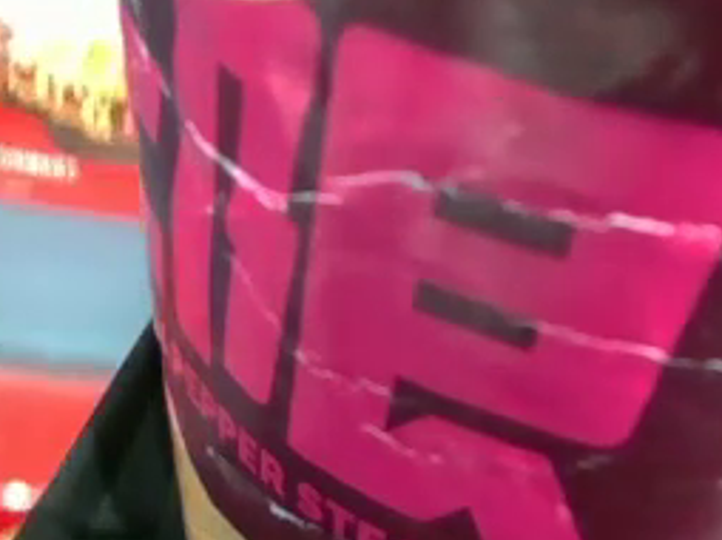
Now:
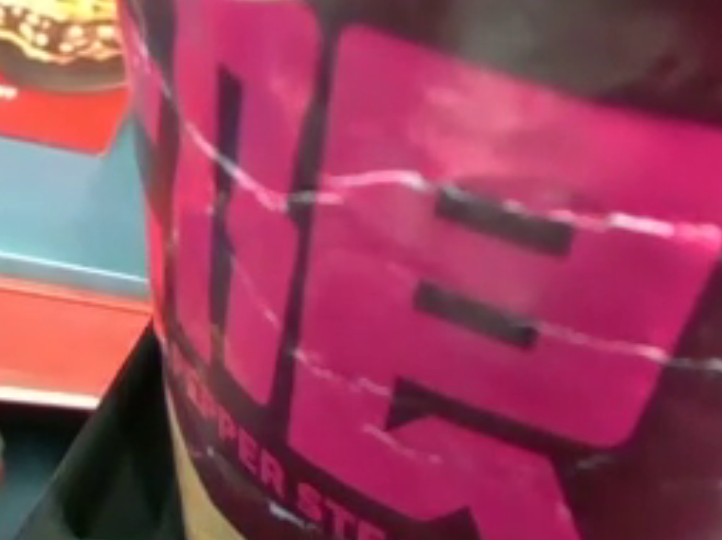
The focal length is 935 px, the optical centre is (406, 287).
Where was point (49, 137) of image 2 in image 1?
[112, 209]
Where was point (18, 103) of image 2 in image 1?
[79, 179]
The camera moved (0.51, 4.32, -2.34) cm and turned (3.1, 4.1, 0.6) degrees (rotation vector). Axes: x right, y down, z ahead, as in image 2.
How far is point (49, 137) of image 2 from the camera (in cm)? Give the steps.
Match in image 1: (112, 209)
Lens distortion: small
Corrected for the turn = (112, 209) rotated by (-3.1, -4.1, -0.6) degrees = (37, 262)
Parallax in y = 262 - 137 = 125 px
Pixels from centre = 262 - 287 = -25 px
Depth = (focal length * move down - pixels from centre * move ahead) / parallax = (935 * 4.32 - (-25) * (-2.34)) / 125 = (4039.2 - 58.5) / 125 = 3980.7 / 125 = 31.8 cm
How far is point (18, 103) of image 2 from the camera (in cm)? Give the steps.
Match in image 1: (79, 179)
Lens distortion: small
Corrected for the turn = (79, 179) rotated by (-3.1, -4.1, -0.6) degrees = (3, 232)
Parallax in y = 232 - 103 = 129 px
Pixels from centre = 232 - 287 = -55 px
Depth = (focal length * move down - pixels from centre * move ahead) / parallax = (935 * 4.32 - (-55) * (-2.34)) / 129 = (4039.2 - 128.7) / 129 = 3910.5 / 129 = 30.3 cm
